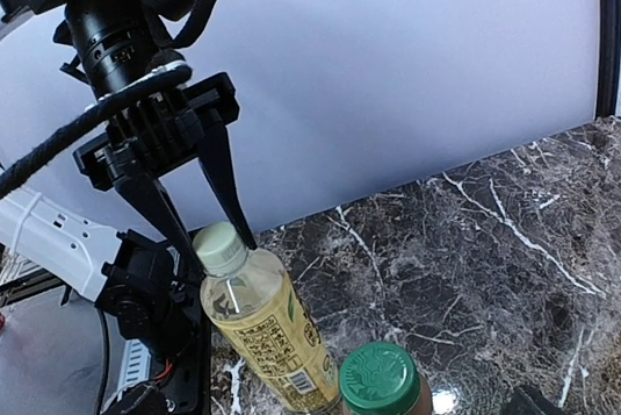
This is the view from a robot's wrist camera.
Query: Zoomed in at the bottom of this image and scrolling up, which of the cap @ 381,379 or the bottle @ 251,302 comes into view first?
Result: the cap
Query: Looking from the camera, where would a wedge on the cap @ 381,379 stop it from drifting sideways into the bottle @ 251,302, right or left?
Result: left
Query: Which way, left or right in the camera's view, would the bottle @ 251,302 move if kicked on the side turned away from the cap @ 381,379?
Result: right
